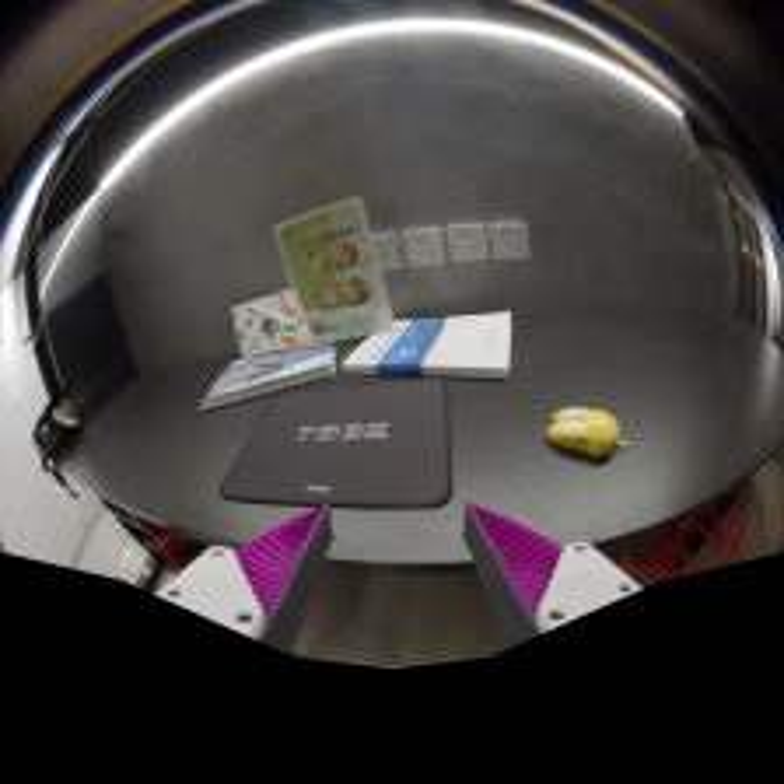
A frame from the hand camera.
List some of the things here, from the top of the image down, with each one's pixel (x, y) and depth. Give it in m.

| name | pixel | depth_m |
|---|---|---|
| white wall socket | [509, 239] | 0.607 |
| white wall socket | [467, 243] | 0.627 |
| white wall socket | [421, 246] | 0.646 |
| white wall socket | [386, 246] | 0.656 |
| green picture sign | [334, 274] | 0.636 |
| white patterned card | [271, 323] | 0.748 |
| white and blue book | [463, 344] | 0.544 |
| notebook | [243, 379] | 0.624 |
| yellow computer mouse | [593, 432] | 0.284 |
| black mouse pad | [355, 446] | 0.385 |

